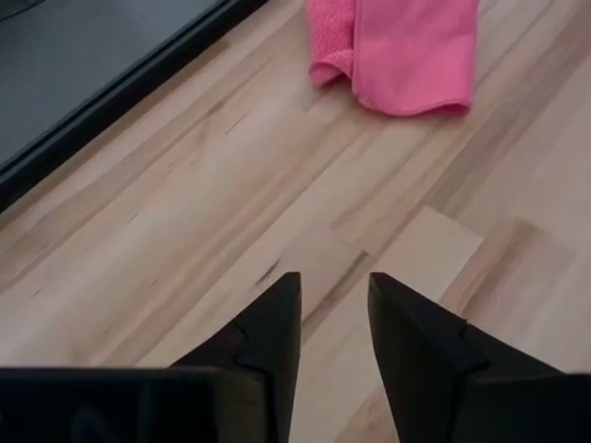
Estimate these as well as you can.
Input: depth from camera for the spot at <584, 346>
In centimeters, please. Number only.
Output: 20.8
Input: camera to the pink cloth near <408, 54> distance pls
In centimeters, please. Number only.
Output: 30.8
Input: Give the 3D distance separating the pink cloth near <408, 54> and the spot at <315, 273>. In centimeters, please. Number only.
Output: 18.8
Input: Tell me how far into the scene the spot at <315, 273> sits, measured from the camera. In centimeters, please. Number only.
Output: 24.9
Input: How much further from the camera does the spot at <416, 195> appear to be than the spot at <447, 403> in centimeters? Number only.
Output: 20.6
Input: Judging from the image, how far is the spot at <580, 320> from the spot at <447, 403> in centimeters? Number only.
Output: 20.5
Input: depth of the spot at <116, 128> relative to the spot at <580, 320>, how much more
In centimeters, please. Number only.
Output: 12.2
